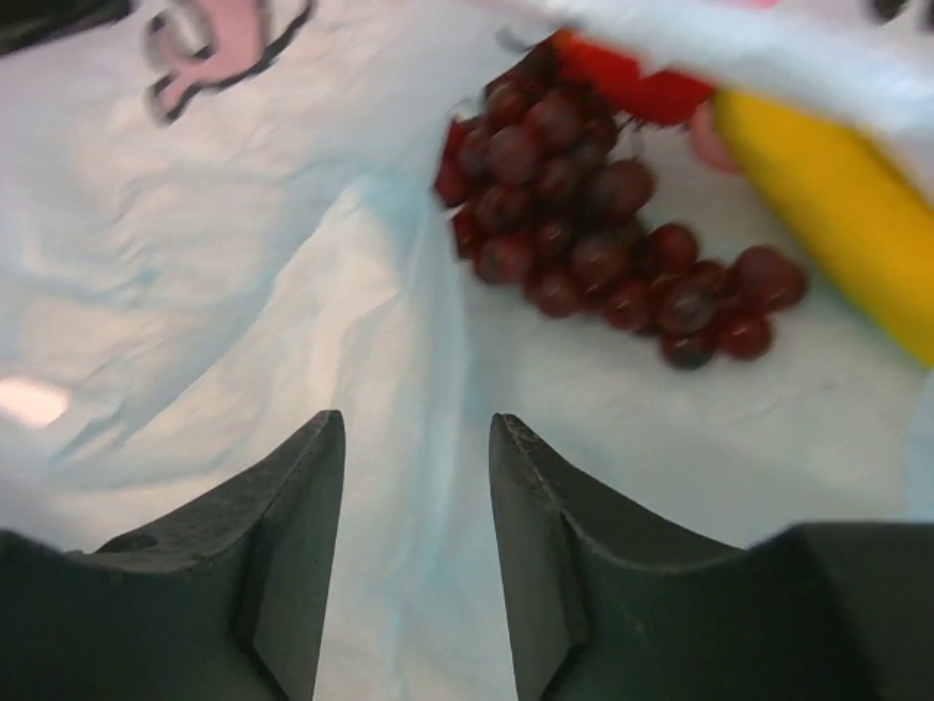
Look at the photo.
Forward gap along the approach axis between gripper tips and the banana at (857, 219)? Answer in m. 0.090 metres
side-to-side offset of the banana at (857, 219) from fingertips
Answer in m. Right 0.151 metres
